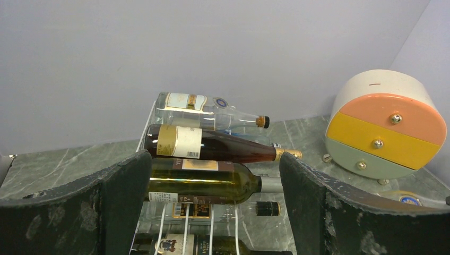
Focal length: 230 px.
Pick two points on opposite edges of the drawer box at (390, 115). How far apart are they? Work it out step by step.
Real span ≈ 28.1 cm
Endpoints: (373, 179), (403, 73)
Span in the image = √((403 - 373)² + (179 - 73)²) = 110 px
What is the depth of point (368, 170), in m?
0.597
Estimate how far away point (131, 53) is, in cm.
52.6
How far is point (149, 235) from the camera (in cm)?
39.5
